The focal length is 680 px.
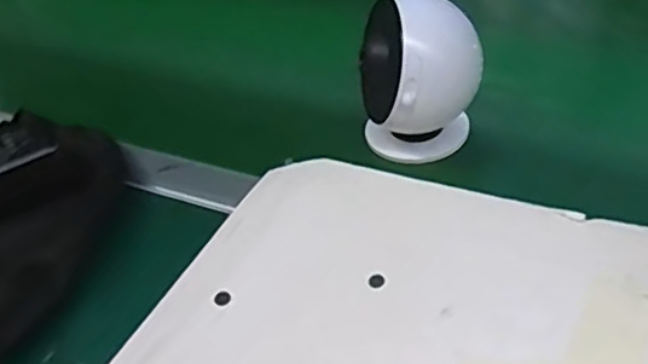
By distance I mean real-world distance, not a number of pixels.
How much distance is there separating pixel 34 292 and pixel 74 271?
0.085ft

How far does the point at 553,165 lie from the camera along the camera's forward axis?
4.222 ft

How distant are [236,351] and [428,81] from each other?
8.83 inches

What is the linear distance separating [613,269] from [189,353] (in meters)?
0.272

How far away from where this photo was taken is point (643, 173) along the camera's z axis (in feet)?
3.950

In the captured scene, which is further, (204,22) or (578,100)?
(578,100)

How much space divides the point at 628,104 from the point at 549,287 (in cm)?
90.5

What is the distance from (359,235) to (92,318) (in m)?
0.179

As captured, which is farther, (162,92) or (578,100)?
(578,100)

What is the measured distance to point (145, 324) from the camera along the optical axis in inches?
18.08

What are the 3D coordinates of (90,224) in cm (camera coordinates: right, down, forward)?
(-16.1, 2.9, 51.1)

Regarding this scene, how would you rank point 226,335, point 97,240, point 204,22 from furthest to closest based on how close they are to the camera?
point 204,22 > point 97,240 > point 226,335

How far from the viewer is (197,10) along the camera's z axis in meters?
0.906

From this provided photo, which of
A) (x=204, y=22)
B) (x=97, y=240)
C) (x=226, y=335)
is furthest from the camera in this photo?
(x=204, y=22)

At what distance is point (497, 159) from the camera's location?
52.37 inches

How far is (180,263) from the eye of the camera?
496 millimetres

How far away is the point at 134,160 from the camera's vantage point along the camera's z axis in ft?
1.928

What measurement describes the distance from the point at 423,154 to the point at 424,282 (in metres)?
0.134

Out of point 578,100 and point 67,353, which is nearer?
point 67,353

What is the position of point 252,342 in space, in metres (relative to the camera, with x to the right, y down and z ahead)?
(-0.042, 0.099, 0.436)

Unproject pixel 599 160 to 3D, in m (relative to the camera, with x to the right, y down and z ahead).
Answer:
(0.529, -0.042, 1.242)

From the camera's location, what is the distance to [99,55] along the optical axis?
91.3 cm

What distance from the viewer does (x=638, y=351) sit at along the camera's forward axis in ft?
1.211
